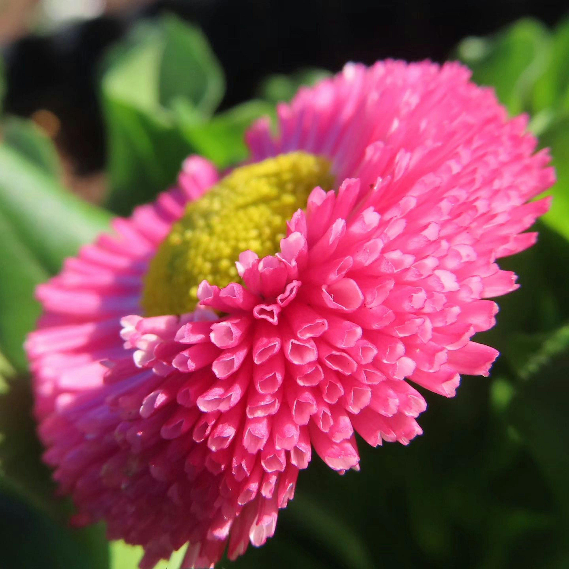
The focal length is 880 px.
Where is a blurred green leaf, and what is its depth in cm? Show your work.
Location: (151, 106)
Endpoints: (123, 214), (178, 21)
Size in the image = sqrt((178 - 123)^2 + (214 - 21)^2) = 201 px
Real size ≈ 2.0 cm
Distance = focal length * real size / size in the image = 880 * 2.0 / 201 = 8.8 cm
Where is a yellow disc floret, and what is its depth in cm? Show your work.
Location: (230, 229)
Endpoints: (143, 304), (318, 157)
Size in the image = sqrt((318 - 143)^2 + (304 - 157)^2) = 229 px
Real size ≈ 1.4 cm
Distance = focal length * real size / size in the image = 880 * 1.4 / 229 = 5.4 cm
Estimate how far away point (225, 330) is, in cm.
4.6
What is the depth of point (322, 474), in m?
0.06
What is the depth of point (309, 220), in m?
0.05
